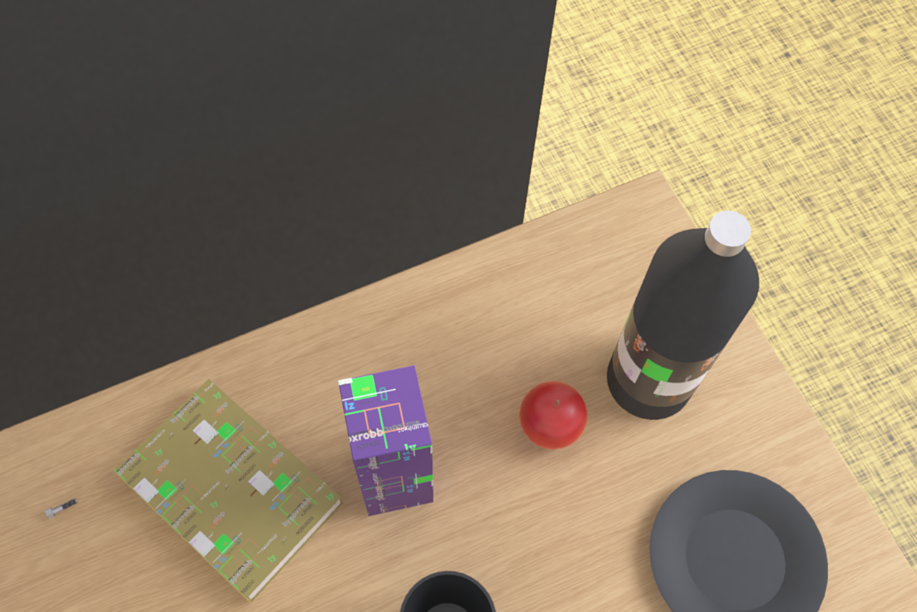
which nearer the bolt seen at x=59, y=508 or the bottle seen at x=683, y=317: bottle
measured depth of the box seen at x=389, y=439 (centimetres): 79
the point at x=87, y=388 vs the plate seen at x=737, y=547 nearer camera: plate seen at x=737, y=547
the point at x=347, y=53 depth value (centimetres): 115
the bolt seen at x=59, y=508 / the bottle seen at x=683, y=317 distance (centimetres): 60
